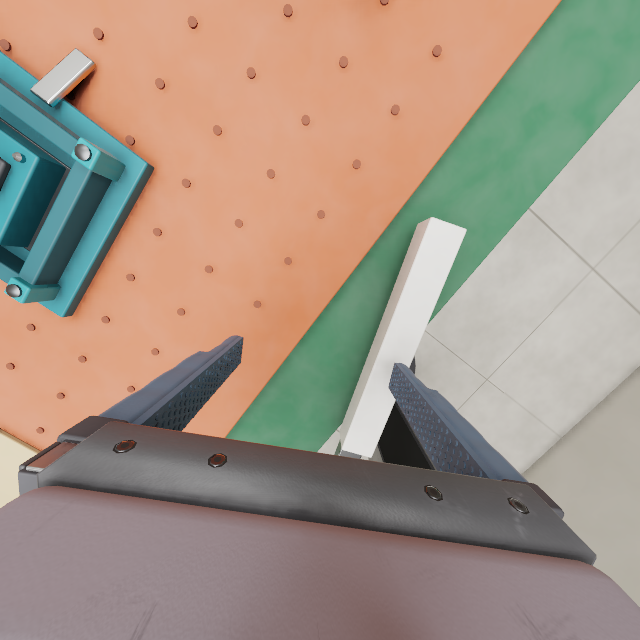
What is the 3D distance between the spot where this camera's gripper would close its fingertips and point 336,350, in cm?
7.2

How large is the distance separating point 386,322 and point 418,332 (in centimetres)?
3.0

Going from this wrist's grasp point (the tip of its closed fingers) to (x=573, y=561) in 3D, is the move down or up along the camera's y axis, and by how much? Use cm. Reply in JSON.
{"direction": "down", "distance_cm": 1.8}

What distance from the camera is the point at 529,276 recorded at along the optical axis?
0.97m

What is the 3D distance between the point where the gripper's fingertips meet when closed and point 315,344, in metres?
0.07

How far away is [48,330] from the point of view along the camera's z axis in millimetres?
259

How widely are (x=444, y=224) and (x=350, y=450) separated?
9.22 inches

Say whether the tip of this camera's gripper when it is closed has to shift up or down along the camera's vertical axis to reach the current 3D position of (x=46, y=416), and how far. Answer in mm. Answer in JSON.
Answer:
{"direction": "down", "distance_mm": 77}

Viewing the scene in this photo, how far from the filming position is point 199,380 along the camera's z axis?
4.97 inches

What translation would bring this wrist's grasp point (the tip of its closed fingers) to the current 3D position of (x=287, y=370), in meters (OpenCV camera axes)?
(-0.036, 0.022, 0.073)

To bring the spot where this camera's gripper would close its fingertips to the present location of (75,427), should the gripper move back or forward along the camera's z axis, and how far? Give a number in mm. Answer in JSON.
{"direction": "back", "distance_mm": 129}

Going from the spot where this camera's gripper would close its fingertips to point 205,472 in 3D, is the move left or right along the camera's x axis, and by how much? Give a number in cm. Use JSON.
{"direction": "left", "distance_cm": 2.6}

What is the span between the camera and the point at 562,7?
8.28 inches

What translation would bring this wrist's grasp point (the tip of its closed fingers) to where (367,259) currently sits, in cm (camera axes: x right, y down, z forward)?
(5.2, -10.1, 4.8)

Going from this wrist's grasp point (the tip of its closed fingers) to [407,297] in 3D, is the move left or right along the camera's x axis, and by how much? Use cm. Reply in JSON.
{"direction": "right", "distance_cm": 8.1}

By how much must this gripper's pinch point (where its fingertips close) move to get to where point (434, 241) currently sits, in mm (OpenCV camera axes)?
(101, -104, 2)

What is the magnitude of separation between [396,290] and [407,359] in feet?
0.22

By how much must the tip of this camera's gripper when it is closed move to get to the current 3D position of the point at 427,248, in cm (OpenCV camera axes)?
(9.6, -9.9, 0.3)

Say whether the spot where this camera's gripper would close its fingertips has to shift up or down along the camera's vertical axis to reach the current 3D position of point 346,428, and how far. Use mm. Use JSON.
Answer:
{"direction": "down", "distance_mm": 79}

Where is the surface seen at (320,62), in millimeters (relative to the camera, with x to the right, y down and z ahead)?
(0, -228, 211)
